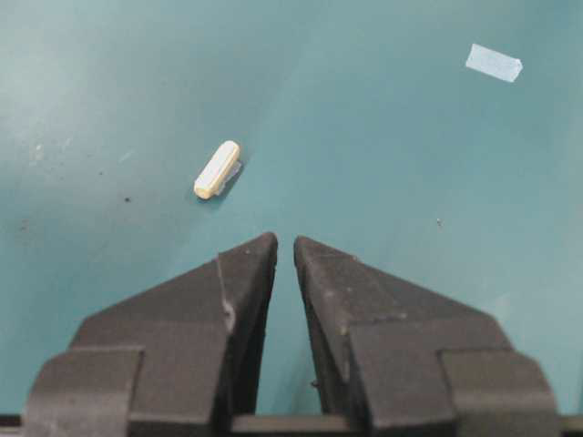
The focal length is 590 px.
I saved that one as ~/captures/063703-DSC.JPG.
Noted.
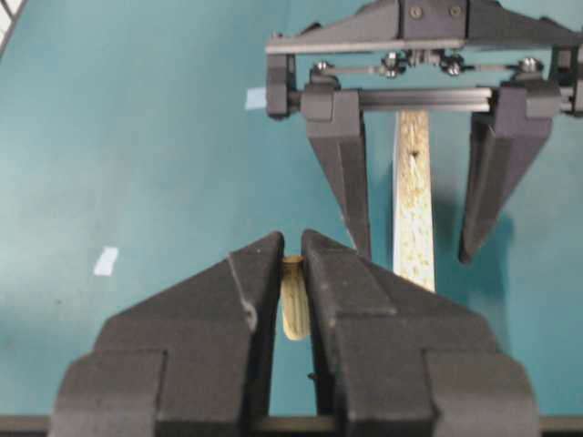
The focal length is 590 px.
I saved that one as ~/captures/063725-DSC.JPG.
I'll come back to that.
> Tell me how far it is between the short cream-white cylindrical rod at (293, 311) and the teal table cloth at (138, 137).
0.277 meters
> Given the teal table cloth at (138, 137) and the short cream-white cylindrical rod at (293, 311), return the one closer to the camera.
the short cream-white cylindrical rod
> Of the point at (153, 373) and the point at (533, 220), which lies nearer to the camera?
the point at (153, 373)
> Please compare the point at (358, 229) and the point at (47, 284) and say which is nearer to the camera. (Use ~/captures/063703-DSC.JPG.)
the point at (47, 284)
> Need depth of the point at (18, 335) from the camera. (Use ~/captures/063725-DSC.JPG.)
0.332 meters
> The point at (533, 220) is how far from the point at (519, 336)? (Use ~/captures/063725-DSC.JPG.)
0.071 meters
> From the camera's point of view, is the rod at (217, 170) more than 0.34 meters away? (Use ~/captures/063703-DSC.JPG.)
no
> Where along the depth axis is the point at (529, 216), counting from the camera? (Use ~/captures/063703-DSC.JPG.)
0.237 meters
